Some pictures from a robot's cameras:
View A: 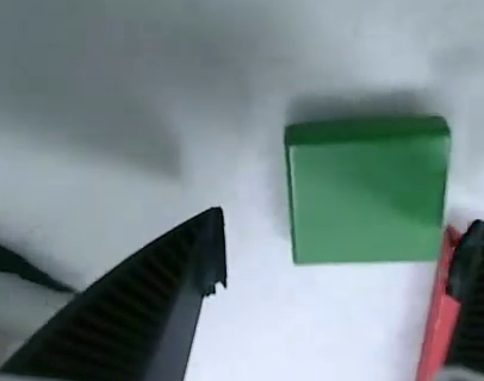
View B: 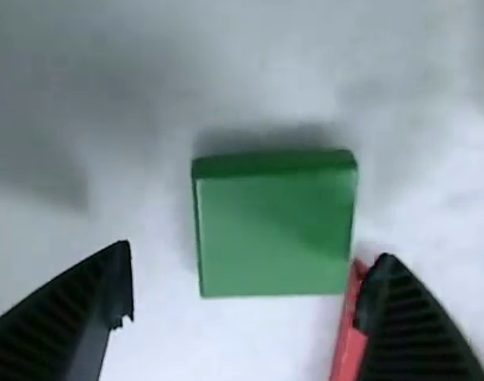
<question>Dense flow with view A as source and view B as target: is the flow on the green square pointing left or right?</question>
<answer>Left.</answer>
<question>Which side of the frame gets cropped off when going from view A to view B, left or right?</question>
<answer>Left.</answer>
